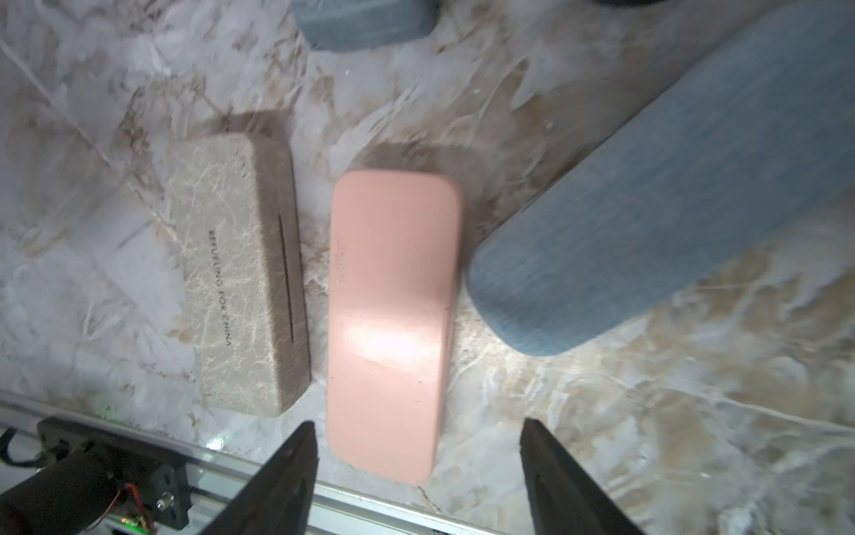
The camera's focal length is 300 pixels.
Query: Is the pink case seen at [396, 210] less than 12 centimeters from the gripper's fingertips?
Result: yep
